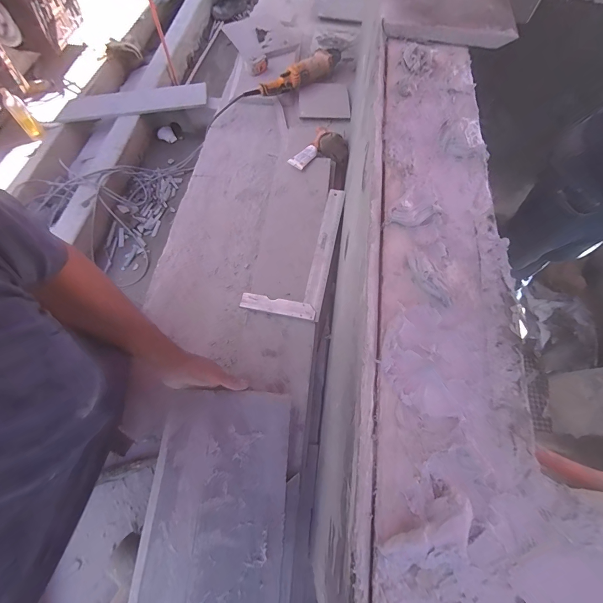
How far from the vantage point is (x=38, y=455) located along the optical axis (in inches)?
7.71

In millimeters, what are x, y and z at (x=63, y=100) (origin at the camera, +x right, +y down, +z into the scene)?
(-1587, -1337, 2057)

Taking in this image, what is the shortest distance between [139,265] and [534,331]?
6.515 feet

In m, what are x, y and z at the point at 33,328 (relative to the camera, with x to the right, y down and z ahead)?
(-0.160, 0.016, 0.184)

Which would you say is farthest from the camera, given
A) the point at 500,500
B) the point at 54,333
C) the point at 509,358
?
the point at 509,358

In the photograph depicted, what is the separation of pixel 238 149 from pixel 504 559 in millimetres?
1062

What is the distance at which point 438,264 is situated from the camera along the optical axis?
33.7 centimetres

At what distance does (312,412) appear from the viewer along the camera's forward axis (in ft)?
1.913

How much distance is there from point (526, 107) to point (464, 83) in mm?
929

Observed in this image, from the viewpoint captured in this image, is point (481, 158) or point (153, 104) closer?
point (481, 158)

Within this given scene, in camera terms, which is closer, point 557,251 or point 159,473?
point 159,473

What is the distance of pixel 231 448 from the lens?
50.0 cm

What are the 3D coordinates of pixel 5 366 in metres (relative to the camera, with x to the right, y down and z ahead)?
(-0.155, 0.034, 0.162)

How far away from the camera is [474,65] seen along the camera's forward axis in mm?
1034

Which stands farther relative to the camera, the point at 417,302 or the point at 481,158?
the point at 481,158

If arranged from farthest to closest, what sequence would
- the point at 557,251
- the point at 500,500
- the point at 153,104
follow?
1. the point at 153,104
2. the point at 557,251
3. the point at 500,500

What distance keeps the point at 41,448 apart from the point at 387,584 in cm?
25.4

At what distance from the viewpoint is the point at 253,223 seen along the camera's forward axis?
84.7 centimetres

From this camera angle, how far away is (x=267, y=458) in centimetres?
49.8

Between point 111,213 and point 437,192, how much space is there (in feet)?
6.147

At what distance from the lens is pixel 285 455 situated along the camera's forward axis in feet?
1.654

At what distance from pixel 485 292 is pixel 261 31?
138.3 centimetres

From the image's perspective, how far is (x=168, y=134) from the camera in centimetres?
208.5
